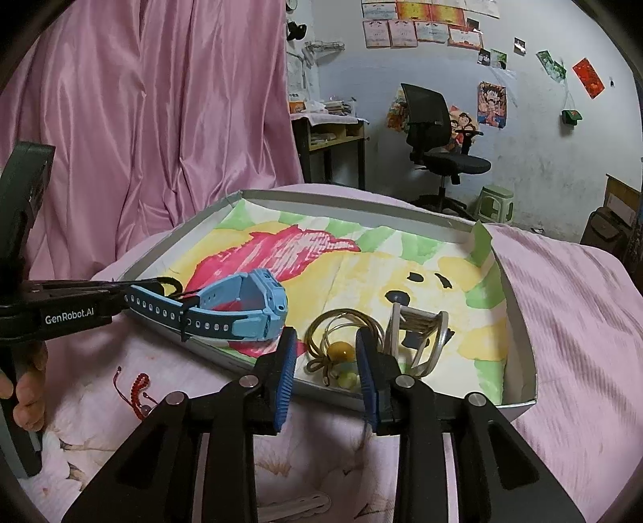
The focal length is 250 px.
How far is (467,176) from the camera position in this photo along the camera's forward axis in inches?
63.15

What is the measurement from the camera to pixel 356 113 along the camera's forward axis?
1.66m

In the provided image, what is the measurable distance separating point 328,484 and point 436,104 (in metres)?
1.96

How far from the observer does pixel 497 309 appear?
7.16 inches

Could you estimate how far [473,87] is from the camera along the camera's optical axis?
120.4 centimetres

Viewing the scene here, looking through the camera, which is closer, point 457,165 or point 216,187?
point 216,187

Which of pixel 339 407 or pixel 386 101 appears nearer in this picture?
pixel 339 407

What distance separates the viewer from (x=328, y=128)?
1.19 metres

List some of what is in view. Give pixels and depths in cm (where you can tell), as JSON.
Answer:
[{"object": "red bead bracelet", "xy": [139, 386]}, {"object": "yellow bead", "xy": [342, 350], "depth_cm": 14.4}, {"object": "green stool", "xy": [496, 203], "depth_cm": 141.2}, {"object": "desk", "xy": [334, 137], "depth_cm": 122.4}, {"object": "office chair", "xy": [438, 137], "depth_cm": 136.6}]

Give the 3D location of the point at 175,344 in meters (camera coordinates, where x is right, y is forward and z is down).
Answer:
(-0.115, 0.161, 0.057)

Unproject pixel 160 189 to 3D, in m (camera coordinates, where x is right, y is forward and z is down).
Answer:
(-0.537, 0.655, -0.269)

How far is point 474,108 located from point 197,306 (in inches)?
82.73

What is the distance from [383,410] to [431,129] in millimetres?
1634

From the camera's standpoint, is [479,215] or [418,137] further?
[479,215]

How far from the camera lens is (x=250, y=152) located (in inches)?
32.84

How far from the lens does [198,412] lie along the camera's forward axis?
62 millimetres

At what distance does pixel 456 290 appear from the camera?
0.722 feet

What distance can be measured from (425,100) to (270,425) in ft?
6.11
